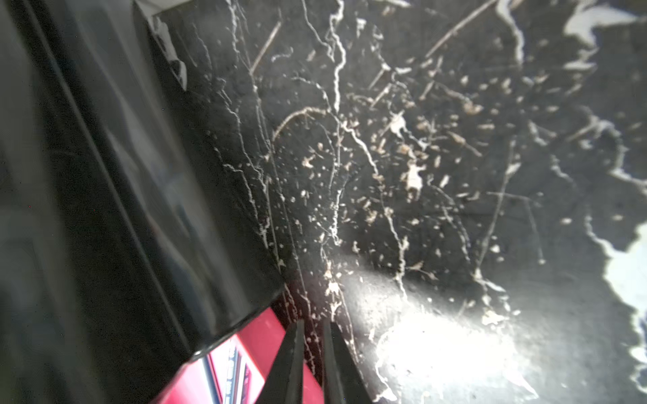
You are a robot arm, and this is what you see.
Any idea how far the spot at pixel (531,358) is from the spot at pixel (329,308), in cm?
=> 8.5cm
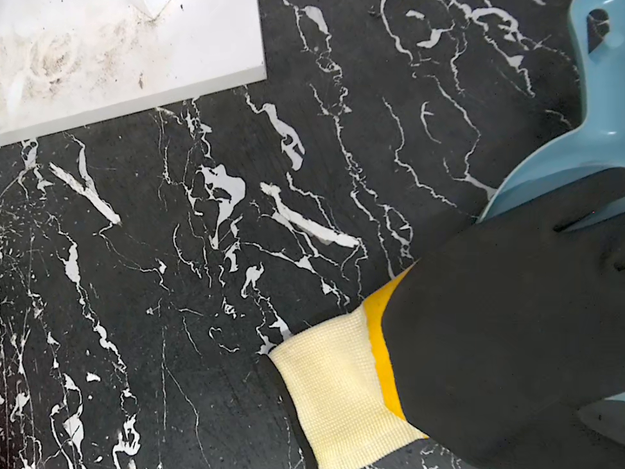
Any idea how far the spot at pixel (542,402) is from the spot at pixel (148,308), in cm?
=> 22.8cm
